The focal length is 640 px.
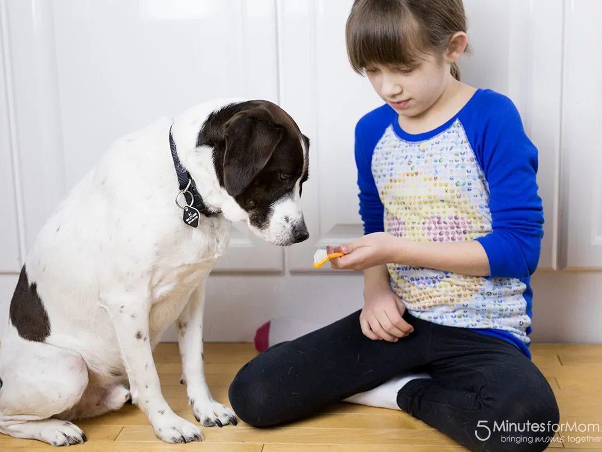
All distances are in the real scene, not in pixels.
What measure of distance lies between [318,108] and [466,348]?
0.86m

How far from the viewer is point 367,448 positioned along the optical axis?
4.45 ft

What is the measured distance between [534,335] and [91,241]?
52.8 inches

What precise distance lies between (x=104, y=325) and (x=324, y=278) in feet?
2.53

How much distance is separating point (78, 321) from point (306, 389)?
0.54 meters

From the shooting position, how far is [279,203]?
131 cm

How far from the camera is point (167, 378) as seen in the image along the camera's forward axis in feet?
5.84

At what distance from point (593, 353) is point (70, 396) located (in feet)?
4.70

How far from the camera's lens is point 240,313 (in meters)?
2.07

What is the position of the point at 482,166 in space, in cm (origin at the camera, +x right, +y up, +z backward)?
(41, 13, -143)

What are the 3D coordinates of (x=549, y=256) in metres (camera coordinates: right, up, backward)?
(0.74, -0.09, -1.90)

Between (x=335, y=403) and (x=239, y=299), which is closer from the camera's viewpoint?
(x=335, y=403)

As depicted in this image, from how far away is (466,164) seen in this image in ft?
4.69

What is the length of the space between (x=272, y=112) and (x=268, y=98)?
676mm

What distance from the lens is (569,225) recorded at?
1887 millimetres

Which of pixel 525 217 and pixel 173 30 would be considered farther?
pixel 173 30

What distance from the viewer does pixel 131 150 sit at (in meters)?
1.39

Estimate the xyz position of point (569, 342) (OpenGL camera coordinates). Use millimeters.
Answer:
(823, -357, -1949)

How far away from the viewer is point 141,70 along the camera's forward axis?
1.95 meters

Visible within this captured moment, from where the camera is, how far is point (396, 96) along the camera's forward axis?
4.62 ft

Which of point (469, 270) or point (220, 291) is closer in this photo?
point (469, 270)
